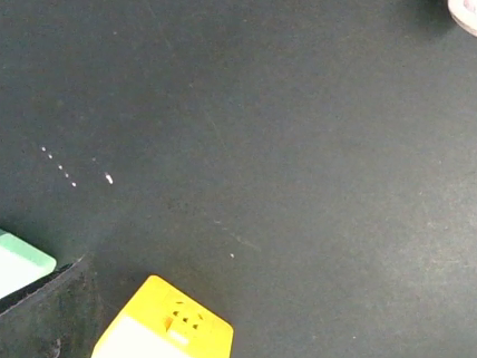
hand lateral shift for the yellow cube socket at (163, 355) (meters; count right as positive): -0.06
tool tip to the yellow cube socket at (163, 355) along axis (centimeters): 6
